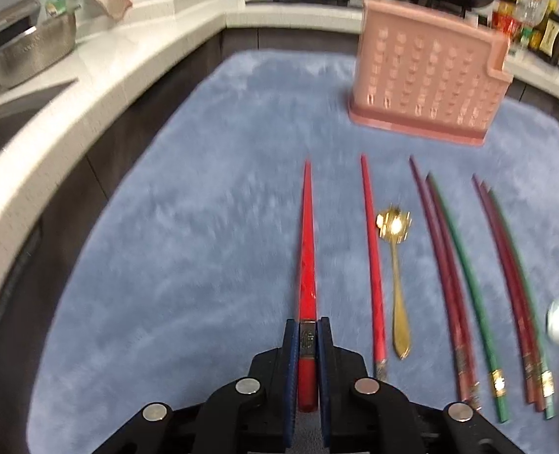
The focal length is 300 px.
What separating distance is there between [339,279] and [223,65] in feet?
1.365

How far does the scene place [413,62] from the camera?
0.262m

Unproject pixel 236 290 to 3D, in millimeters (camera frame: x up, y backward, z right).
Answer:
(-44, -208, -30)

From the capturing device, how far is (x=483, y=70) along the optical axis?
9.57 inches

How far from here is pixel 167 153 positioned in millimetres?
307

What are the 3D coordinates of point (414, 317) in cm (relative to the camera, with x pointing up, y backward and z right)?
(-6.3, -19.0, 9.3)

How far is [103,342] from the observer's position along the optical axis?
18.3cm

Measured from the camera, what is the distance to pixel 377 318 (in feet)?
0.620

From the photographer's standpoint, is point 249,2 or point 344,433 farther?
point 249,2

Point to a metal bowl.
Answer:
[29, 53]

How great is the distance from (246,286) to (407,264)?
4.82 inches

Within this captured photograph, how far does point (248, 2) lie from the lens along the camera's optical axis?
0.637m

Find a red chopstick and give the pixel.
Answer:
(307, 243)

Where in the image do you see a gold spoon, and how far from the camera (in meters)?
(396, 273), 0.212 meters

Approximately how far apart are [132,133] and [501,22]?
122.9 centimetres

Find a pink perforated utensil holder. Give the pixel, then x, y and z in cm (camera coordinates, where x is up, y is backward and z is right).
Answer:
(425, 75), at (16.6, -26.8, 15.0)

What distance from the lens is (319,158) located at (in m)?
0.294

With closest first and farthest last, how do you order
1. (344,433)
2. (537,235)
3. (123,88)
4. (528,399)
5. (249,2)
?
(344,433) → (528,399) → (537,235) → (123,88) → (249,2)

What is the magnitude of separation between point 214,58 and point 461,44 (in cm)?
54.7

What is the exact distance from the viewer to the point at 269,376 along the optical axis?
7.9 cm

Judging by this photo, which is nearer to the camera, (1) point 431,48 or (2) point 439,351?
(2) point 439,351
